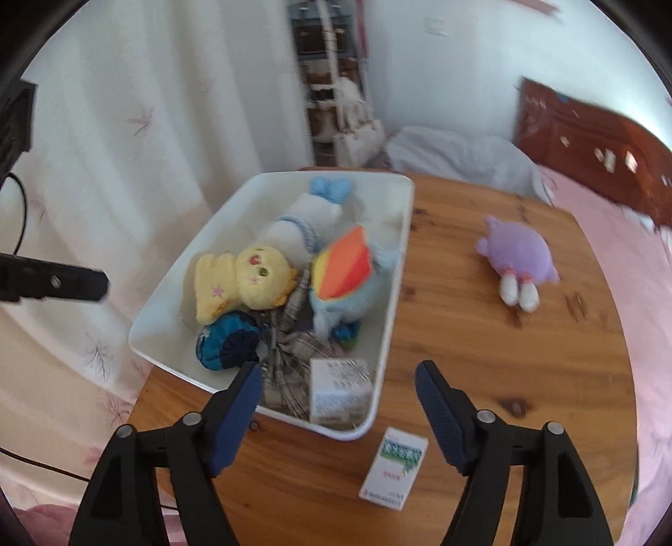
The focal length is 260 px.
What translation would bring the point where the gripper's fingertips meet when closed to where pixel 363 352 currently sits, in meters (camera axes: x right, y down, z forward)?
(0.023, 0.020, 0.122)

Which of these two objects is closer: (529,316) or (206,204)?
(529,316)

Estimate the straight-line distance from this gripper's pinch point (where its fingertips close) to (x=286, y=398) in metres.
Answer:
0.09

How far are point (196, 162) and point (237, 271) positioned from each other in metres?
0.29

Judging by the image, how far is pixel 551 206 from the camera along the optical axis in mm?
403

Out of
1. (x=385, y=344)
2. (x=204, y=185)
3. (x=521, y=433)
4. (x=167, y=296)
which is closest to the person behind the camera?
(x=521, y=433)

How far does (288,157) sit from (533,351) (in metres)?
0.60

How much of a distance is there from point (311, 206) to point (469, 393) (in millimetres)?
283

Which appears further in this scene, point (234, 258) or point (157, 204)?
point (157, 204)

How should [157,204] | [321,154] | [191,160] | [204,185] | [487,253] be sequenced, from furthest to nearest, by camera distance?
1. [321,154]
2. [204,185]
3. [191,160]
4. [157,204]
5. [487,253]

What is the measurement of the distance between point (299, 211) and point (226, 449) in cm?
28.9

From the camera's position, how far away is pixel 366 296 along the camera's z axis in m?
0.22

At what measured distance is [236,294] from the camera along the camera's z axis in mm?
255

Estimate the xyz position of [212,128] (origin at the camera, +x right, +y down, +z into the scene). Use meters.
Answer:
(-0.226, -0.298, 0.349)

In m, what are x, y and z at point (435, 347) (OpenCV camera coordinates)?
(0.099, 0.053, 0.251)

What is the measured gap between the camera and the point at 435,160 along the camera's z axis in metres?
0.68

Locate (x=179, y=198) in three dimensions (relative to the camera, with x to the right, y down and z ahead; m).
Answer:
(-0.255, -0.156, 0.335)

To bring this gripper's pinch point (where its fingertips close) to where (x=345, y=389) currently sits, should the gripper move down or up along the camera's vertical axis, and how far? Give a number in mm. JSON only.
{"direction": "down", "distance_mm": 23}

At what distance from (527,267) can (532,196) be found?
1.864 ft

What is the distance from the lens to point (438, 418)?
0.265ft

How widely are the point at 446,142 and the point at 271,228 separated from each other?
0.71 m

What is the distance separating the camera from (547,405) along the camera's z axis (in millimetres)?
186

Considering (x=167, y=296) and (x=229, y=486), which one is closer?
(x=229, y=486)

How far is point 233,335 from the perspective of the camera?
247 millimetres

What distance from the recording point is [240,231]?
1.143 ft

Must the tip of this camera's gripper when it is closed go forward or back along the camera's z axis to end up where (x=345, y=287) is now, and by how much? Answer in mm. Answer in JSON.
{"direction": "forward", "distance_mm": 79}

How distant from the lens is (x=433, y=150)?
0.69 metres
